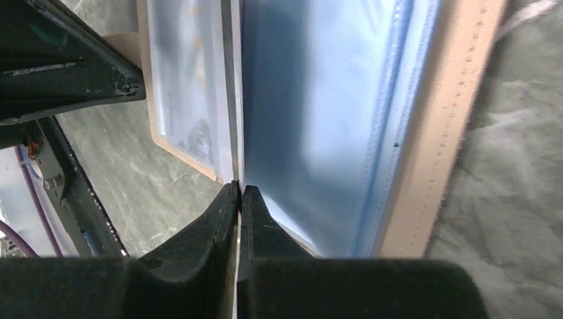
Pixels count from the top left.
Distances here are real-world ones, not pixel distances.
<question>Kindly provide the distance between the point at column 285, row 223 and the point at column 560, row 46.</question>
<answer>4.2 inches</answer>
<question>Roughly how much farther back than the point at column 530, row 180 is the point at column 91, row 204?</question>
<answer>9.5 inches</answer>
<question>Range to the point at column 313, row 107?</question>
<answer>5.2 inches</answer>
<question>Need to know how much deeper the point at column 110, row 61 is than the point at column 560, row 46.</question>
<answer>3.8 inches</answer>
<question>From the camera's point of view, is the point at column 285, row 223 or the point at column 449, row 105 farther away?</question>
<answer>the point at column 285, row 223</answer>
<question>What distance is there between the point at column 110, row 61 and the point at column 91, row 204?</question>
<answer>8.0 inches</answer>
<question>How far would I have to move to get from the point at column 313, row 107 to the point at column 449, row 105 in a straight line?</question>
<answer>1.7 inches</answer>
